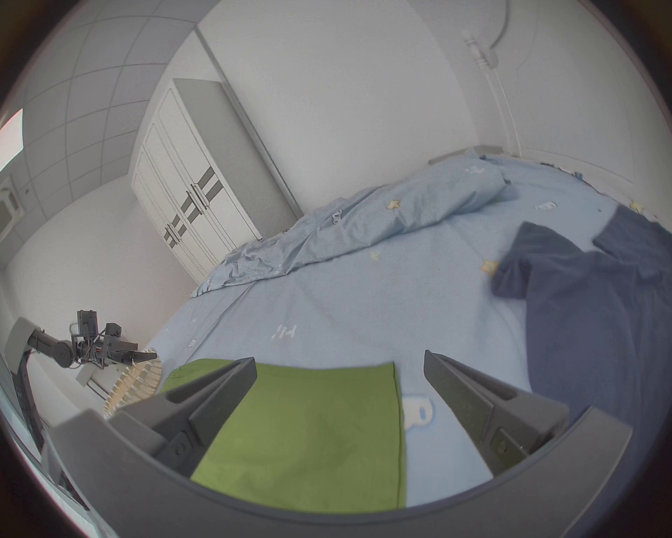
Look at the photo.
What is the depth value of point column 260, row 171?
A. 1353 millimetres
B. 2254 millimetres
A
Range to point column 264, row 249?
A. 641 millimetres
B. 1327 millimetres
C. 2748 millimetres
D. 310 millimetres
A
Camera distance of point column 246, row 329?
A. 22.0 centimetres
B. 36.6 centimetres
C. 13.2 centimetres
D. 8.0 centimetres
B
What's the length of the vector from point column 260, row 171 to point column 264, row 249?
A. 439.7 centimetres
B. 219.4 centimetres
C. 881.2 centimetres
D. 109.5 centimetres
D
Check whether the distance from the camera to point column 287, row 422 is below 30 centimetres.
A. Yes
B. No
A
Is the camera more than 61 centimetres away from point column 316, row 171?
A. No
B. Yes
B
